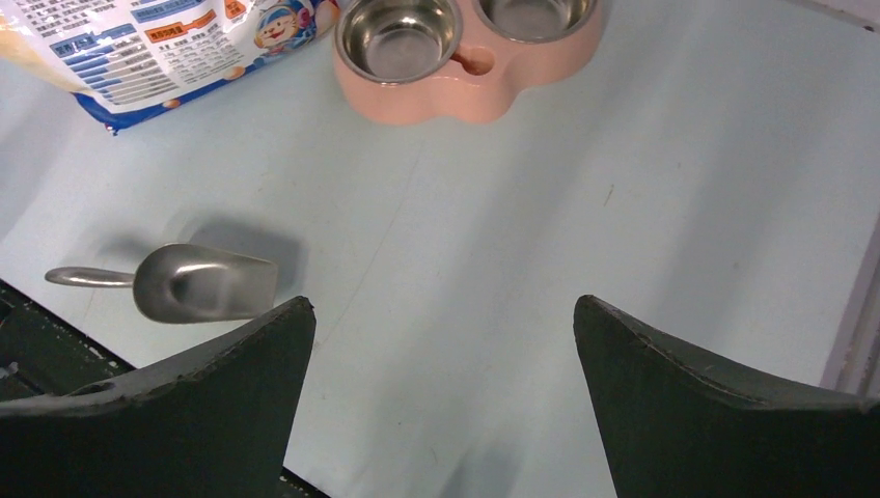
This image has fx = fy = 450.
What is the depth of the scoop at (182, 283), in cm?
43.6
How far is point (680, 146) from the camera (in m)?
0.475
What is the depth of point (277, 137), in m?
0.503
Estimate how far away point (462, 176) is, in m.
0.479
